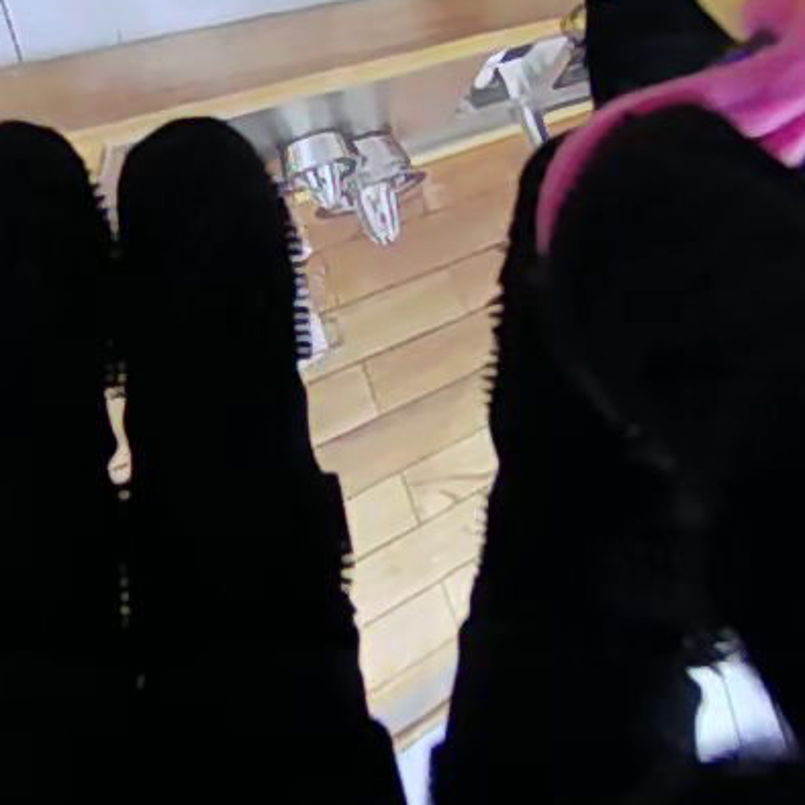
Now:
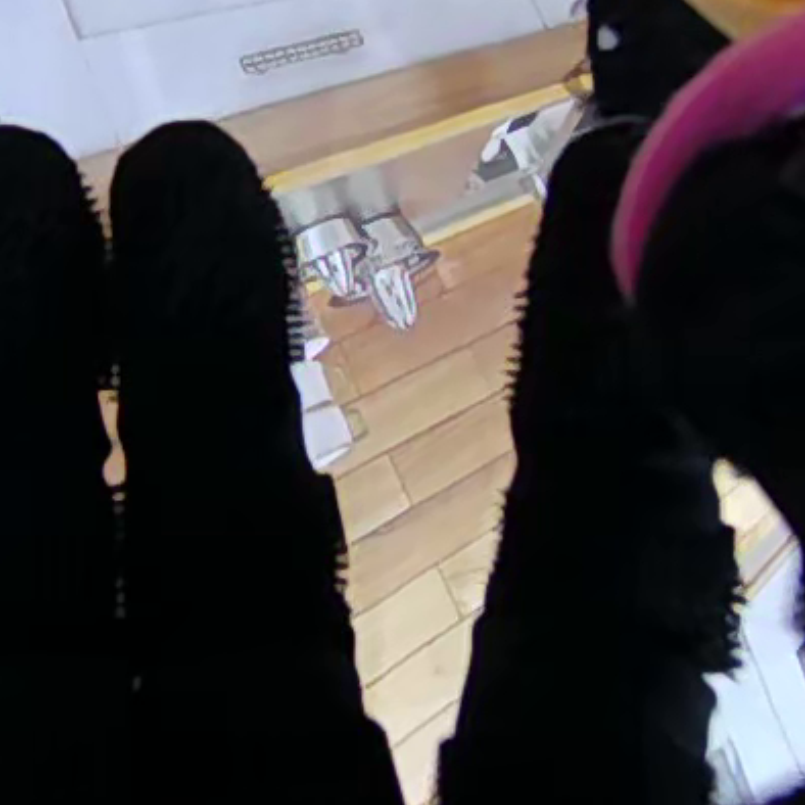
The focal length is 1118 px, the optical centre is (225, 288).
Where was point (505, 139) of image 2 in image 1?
[499, 69]
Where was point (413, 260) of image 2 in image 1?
[400, 179]
